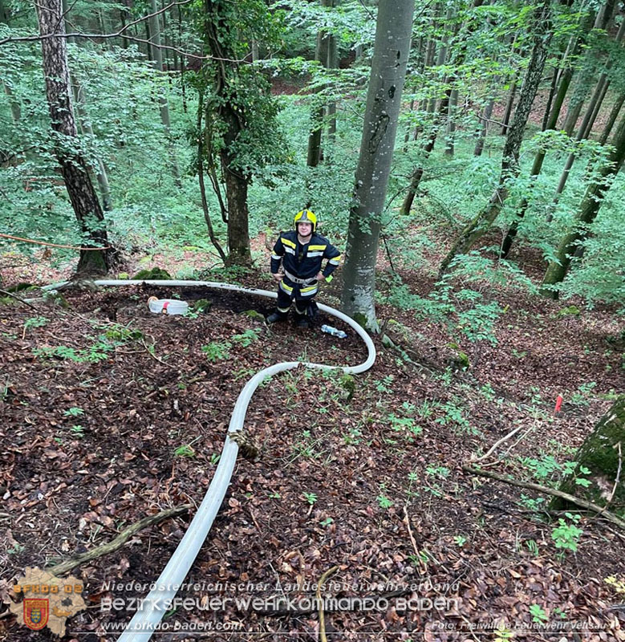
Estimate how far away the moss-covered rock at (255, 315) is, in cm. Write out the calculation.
Opposite edges: (243, 312), (264, 319)
Real size ≈ 32.9 cm
Size in the image = √((264 - 243)² + (319 - 312)²) = 22 px
Focal length ≈ 360 px
Depth = focal length × real size / size in the image = 360 × 32.9 / 22 = 538.4 cm
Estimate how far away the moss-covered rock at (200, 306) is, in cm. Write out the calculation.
Opposite edges: (192, 305), (211, 305)
Real size ≈ 27.6 cm
Size in the image = 211 - 192 = 19 px
Depth = focal length × real size / size in the image = 360 × 27.6 / 19 = 522.9 cm
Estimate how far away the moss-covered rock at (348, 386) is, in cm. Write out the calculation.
Opposite edges: (343, 375), (351, 400)
Real size ≈ 29.5 cm
Size in the image = √((351 - 343)² + (400 - 375)²) = 26 px
Depth = focal length × real size / size in the image = 360 × 29.5 / 26 = 408.5 cm
